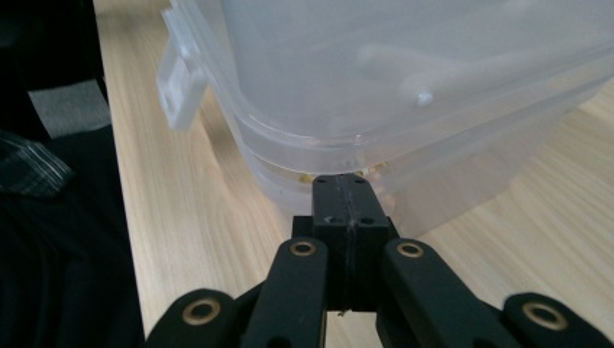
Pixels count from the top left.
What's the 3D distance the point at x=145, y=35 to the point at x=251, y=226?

It's about 32.0 cm.

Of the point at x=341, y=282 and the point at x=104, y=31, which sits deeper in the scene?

The point at x=104, y=31 is further away.

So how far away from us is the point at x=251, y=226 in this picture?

It's 22.4 cm away.

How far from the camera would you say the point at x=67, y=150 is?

34.4 cm from the camera.

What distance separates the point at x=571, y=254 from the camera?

That's 19.4 cm.

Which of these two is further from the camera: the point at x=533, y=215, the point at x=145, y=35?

That's the point at x=145, y=35.

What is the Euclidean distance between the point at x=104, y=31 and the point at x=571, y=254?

It's about 53.8 cm.

